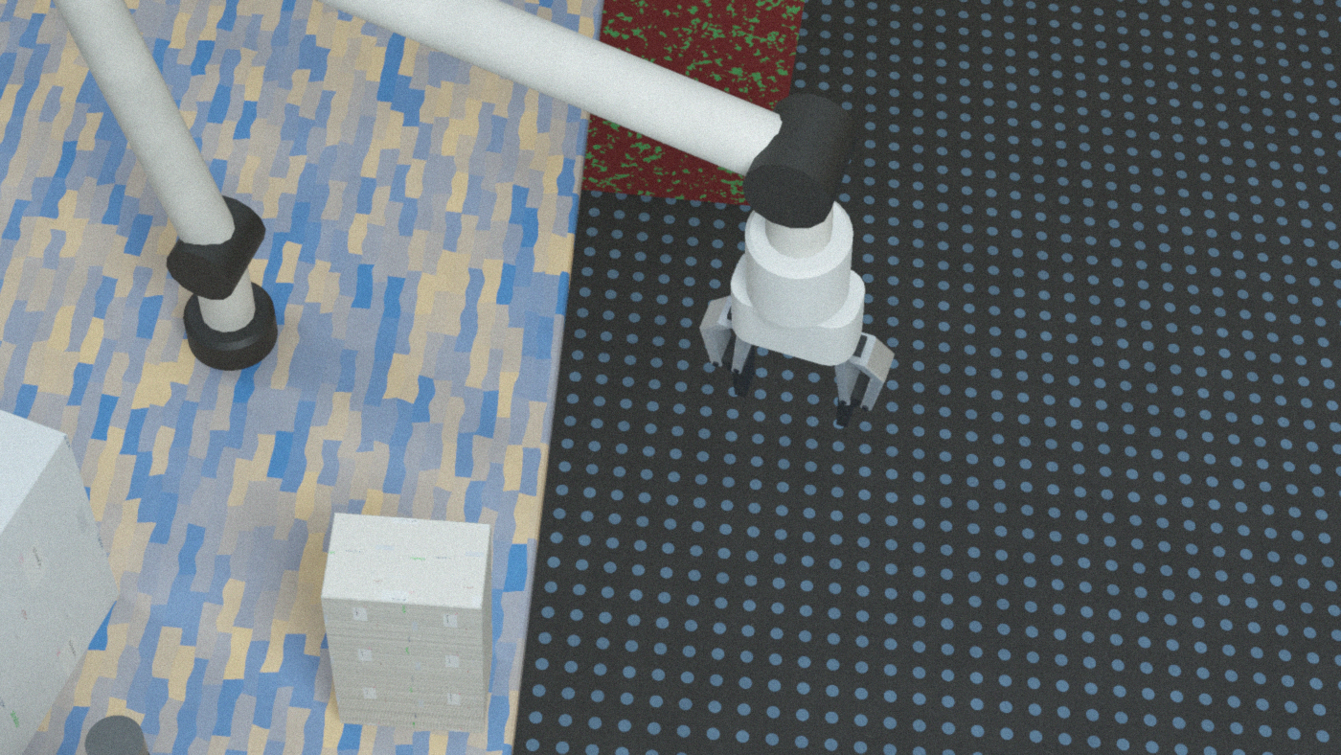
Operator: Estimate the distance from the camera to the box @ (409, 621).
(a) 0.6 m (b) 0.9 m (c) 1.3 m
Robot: (c) 1.3 m
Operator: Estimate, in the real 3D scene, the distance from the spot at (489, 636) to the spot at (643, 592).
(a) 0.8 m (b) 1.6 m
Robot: (a) 0.8 m
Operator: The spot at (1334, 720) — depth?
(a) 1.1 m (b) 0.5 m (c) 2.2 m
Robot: (c) 2.2 m
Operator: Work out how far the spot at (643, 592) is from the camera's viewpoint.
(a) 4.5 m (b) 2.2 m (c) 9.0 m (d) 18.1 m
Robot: (b) 2.2 m
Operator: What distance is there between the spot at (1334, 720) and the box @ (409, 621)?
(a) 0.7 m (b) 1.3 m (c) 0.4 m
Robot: (b) 1.3 m
